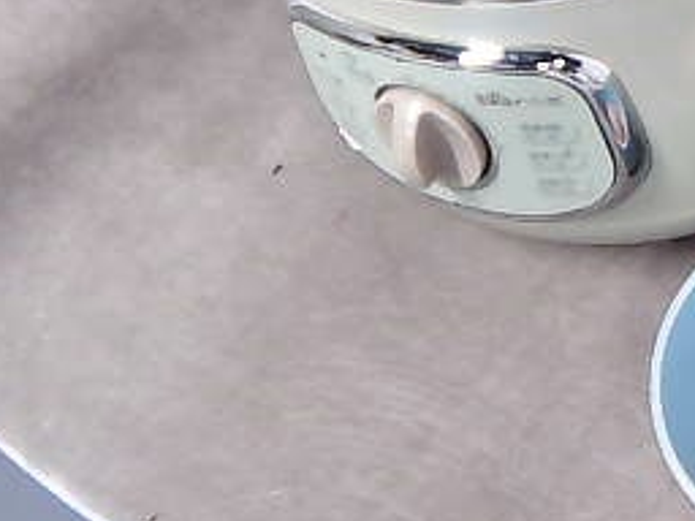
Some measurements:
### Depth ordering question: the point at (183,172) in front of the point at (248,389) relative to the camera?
no

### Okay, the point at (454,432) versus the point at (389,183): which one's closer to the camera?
point at (454,432)

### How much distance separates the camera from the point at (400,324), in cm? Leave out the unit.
45.5

